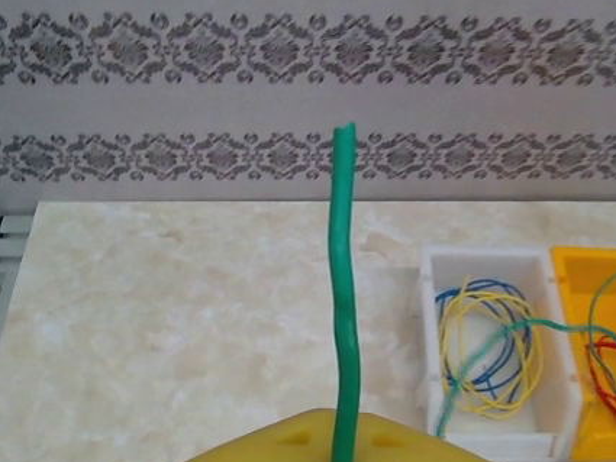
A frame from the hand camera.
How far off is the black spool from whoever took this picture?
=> I'd need a view that shows the black spool, and this one doesn't.
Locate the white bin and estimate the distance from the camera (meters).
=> (506, 441), 0.455 metres
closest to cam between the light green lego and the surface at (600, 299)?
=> No light green lego in view, so I can't say.
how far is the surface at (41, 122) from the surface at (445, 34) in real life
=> It's about 0.364 metres.
